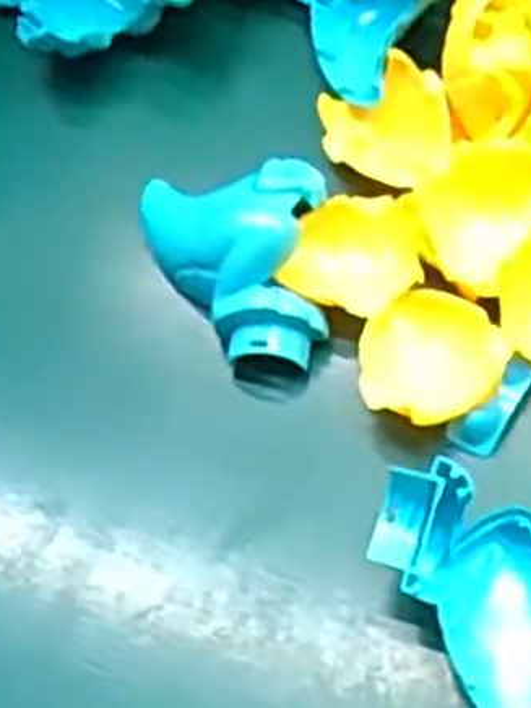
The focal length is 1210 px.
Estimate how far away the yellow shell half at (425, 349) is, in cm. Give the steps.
Edge pixels: (357, 354), (512, 354)
True span: about 4.2 cm
Apparent span = 512 - 357 = 155 px
Depth = focal length * true span / apparent span = 1210 * 4.2 / 155 = 32.8 cm
